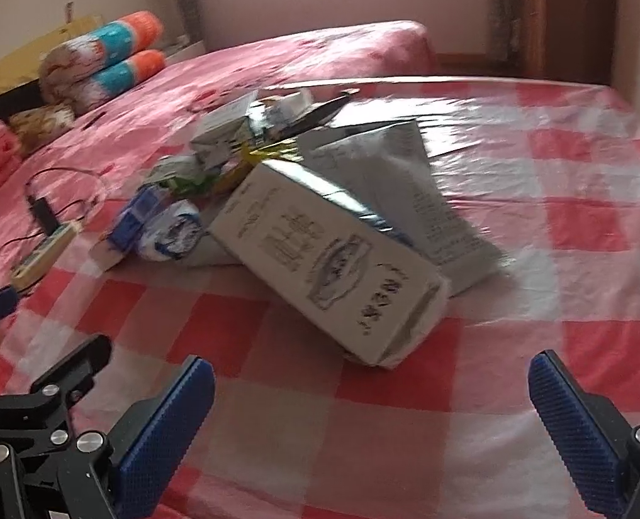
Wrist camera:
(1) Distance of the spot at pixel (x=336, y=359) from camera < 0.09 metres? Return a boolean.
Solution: false
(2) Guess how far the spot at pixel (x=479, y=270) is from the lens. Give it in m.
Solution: Depth: 0.209 metres.
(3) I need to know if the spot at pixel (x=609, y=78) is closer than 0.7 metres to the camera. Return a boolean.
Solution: false
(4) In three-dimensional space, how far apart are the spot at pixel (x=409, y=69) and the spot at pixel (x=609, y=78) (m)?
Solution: I get 0.847 metres.
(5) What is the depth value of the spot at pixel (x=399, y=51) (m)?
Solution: About 1.133 metres from the camera.
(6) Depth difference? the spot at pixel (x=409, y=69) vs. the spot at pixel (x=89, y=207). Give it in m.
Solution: The spot at pixel (x=409, y=69) is farther by 0.473 metres.
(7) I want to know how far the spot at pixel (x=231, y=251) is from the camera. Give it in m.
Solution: It's about 0.216 metres away.
